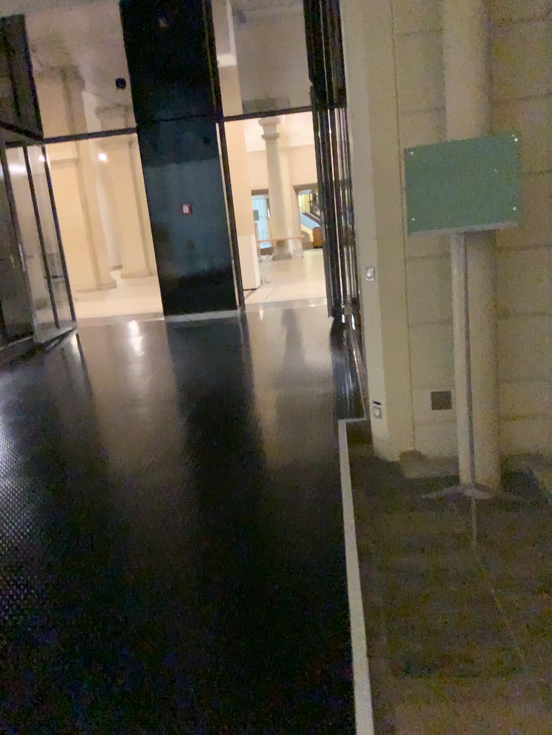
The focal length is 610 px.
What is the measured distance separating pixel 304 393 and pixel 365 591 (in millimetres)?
2343

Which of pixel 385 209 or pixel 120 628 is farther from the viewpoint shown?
pixel 385 209

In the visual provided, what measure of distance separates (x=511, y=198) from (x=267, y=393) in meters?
2.57

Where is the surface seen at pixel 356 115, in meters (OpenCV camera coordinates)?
(0.45, -1.42, 3.47)

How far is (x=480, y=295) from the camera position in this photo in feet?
10.3

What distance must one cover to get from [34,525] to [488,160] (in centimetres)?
292

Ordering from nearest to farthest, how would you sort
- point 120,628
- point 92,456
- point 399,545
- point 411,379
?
point 120,628 → point 399,545 → point 411,379 → point 92,456

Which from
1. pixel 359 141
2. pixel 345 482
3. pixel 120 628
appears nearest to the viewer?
pixel 120 628

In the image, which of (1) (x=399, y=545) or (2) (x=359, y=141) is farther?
(2) (x=359, y=141)

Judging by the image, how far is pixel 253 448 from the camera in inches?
155

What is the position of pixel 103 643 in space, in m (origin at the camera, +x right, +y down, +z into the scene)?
(-0.65, 1.05, 2.31)

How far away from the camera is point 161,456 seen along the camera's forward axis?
395 centimetres

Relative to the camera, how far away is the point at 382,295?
3.70 m

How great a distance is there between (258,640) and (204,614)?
0.93 feet

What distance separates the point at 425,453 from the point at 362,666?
192cm

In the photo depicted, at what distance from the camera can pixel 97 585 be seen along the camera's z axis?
2668mm

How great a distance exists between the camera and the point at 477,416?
138 inches

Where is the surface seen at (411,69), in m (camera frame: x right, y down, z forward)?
(0.74, -1.64, 3.38)

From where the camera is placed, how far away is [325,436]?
156 inches

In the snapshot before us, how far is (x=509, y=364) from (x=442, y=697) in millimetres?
2235

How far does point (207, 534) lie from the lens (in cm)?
300

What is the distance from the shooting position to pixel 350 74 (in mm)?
3451

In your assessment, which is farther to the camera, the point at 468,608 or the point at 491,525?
the point at 491,525
